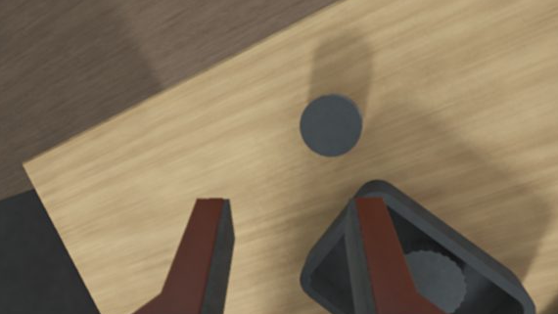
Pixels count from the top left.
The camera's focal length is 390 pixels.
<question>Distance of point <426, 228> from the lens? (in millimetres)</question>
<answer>194</answer>
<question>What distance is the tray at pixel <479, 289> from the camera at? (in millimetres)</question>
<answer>215</answer>
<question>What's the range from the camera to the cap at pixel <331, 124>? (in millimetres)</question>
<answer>202</answer>
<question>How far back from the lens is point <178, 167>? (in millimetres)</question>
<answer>248</answer>
